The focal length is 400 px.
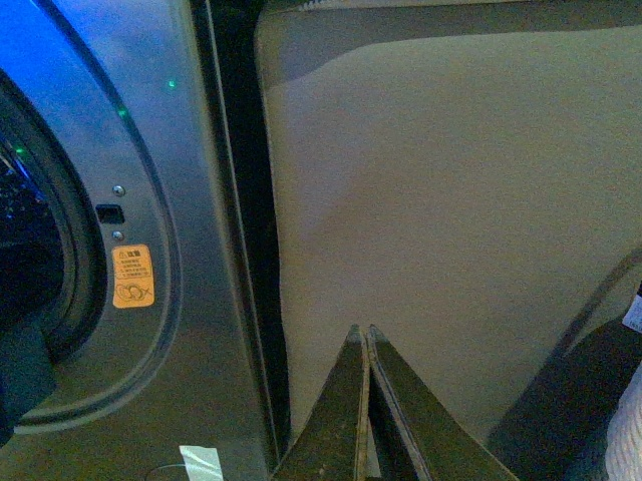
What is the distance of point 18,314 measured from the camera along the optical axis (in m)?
0.338

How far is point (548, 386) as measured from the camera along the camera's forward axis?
0.379m

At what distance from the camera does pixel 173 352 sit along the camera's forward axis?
356mm

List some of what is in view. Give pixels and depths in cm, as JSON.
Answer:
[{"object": "beige panel", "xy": [452, 199], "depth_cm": 28.5}]

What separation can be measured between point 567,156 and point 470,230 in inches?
3.11

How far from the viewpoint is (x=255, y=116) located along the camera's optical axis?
0.936 feet

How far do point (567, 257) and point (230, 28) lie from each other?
29.2 centimetres

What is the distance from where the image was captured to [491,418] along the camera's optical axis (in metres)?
0.405

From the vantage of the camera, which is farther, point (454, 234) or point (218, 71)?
point (454, 234)

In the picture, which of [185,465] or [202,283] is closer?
[202,283]

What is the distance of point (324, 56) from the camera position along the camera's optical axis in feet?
0.802

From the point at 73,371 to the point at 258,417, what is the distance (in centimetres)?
18.4

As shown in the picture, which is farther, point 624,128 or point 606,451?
point 606,451

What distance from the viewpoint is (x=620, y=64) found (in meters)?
0.237

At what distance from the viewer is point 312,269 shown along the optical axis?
1.072ft

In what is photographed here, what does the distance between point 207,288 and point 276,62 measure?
0.175m

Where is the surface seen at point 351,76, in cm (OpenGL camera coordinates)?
(1.9, 10.5, -24.8)

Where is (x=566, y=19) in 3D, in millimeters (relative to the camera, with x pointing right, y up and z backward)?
(140, 129, -226)
